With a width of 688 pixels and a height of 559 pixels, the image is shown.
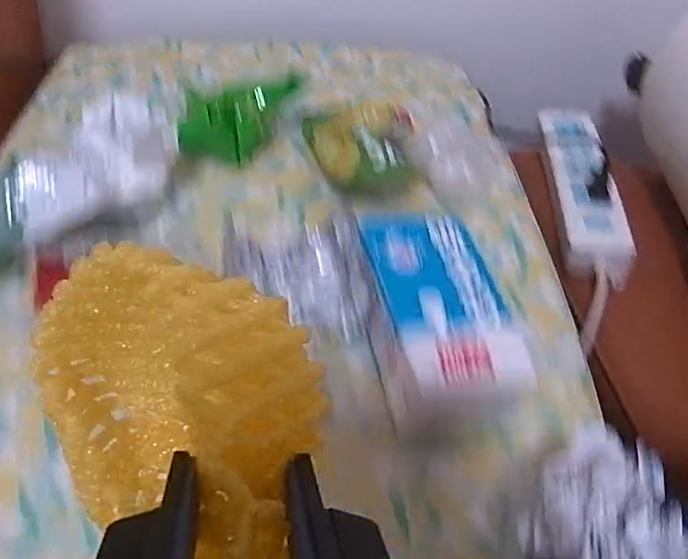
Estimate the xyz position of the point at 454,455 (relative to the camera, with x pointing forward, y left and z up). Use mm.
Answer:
(265, -56, -83)

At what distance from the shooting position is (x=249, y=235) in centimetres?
33.7

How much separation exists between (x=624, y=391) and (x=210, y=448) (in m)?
0.358

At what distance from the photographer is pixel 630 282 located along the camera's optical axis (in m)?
0.442

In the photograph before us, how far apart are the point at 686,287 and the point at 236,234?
395 millimetres

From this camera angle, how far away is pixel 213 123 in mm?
356

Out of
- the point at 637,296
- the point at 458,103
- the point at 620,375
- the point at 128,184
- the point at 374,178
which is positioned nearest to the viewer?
the point at 128,184

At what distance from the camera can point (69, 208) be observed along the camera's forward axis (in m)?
0.264

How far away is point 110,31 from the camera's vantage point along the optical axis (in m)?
0.501

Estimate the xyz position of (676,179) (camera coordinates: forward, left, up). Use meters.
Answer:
(0.475, -0.322, 0.101)

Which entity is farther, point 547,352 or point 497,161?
point 497,161

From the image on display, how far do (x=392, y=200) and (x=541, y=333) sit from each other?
0.429ft

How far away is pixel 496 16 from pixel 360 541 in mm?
589

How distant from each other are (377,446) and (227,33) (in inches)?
17.26

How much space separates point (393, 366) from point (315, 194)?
0.498ft

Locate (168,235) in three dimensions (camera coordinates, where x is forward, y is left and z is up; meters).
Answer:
(0.324, 0.102, 0.027)

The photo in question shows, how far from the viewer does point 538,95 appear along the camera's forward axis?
0.626 meters

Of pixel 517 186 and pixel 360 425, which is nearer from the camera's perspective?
pixel 360 425

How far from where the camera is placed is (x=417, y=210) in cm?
38.0

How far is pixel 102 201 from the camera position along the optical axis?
0.282 metres

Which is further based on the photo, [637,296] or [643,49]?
[643,49]

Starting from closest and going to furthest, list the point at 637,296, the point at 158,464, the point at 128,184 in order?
the point at 158,464
the point at 128,184
the point at 637,296

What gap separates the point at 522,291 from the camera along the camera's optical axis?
346 mm
